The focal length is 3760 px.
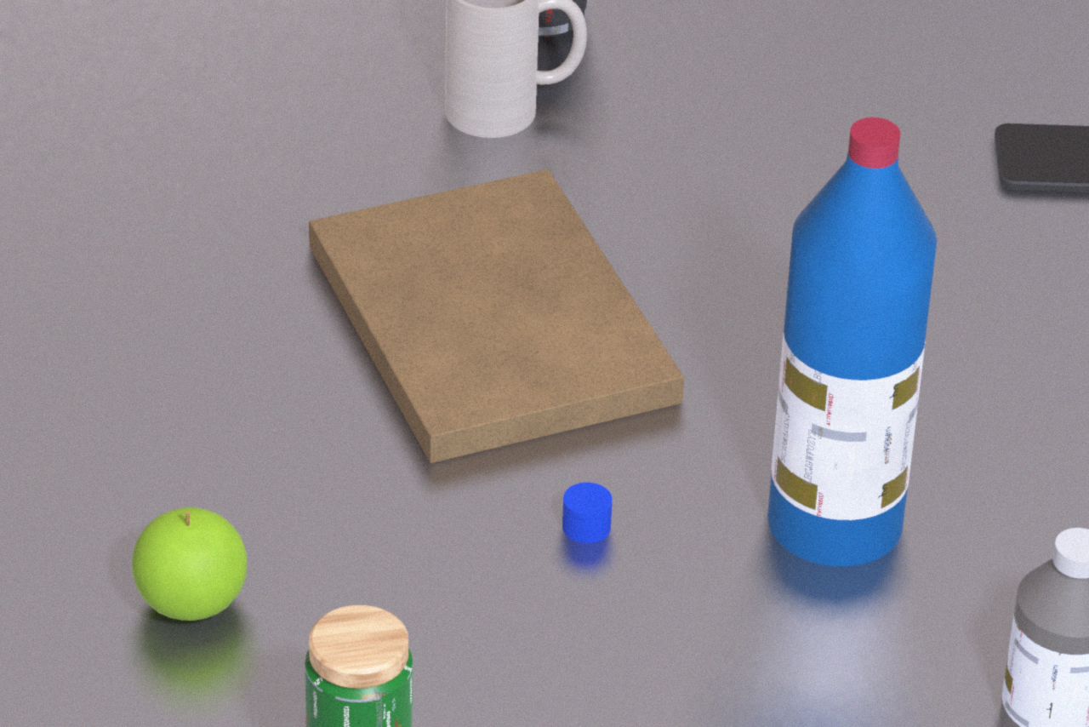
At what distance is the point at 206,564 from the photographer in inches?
90.88

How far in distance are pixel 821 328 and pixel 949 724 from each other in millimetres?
255

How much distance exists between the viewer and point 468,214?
2638 mm

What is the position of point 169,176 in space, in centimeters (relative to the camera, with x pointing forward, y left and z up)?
(270.2, 26.9, 13.4)

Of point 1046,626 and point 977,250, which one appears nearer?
point 1046,626

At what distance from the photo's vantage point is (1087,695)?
2.25 m

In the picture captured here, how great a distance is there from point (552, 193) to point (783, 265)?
0.560ft

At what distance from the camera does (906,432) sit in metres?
2.35

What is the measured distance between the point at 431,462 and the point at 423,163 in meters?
0.33

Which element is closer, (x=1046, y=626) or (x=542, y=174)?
(x=1046, y=626)

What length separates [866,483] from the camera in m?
2.36

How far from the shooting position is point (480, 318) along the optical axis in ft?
8.36

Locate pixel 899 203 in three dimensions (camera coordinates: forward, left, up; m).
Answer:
(2.252, -0.213, 0.096)

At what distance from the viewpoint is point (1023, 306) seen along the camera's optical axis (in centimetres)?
261.4

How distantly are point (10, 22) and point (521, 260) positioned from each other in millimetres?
495

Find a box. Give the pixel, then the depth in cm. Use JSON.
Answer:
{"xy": [493, 315], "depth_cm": 255.2}

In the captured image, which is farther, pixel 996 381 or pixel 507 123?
pixel 507 123

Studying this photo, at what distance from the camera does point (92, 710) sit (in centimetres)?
228.7

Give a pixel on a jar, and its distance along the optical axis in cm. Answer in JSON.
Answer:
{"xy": [358, 670], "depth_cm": 214.6}
